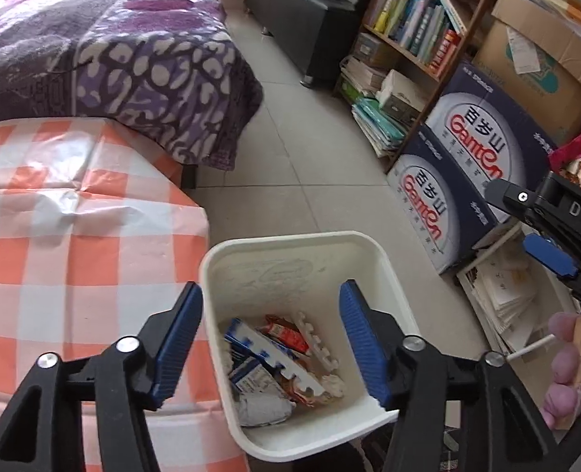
Of pixel (311, 334) and pixel (318, 207), the camera is closer to pixel (311, 334).
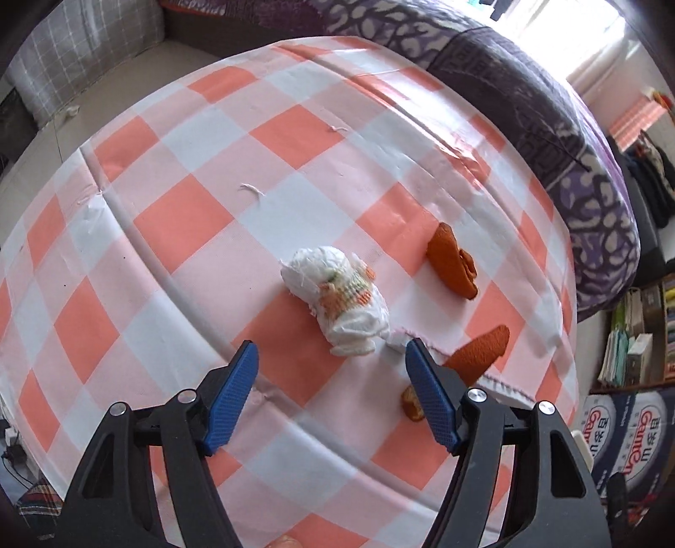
Of pixel (402, 473) and pixel (309, 74), the camera is closer to pixel (402, 473).
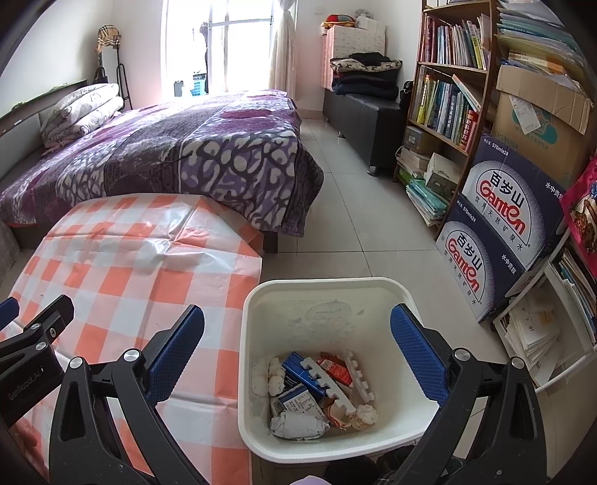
Of pixel (340, 170) and pixel (241, 142), the camera is closer to pixel (241, 142).
